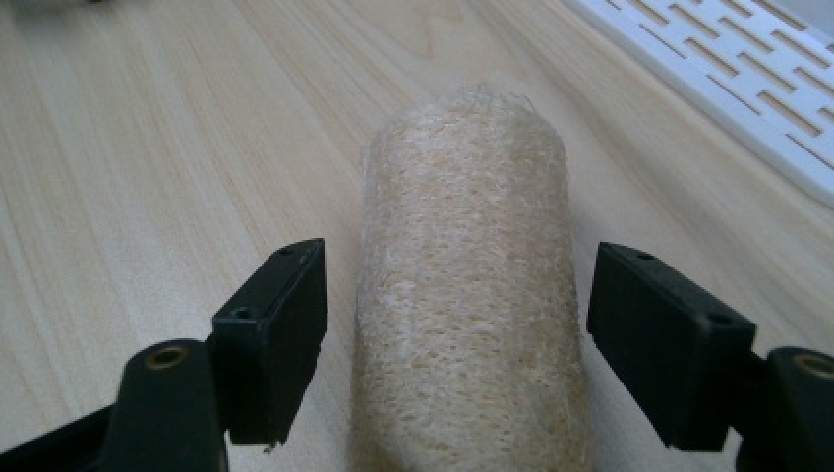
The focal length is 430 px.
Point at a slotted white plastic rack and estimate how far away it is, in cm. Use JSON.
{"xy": [734, 52], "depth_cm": 15.4}
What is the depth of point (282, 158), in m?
0.15
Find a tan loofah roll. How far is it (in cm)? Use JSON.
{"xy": [471, 400], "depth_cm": 6.8}
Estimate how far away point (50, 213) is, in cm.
14.2
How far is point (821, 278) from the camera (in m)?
0.12
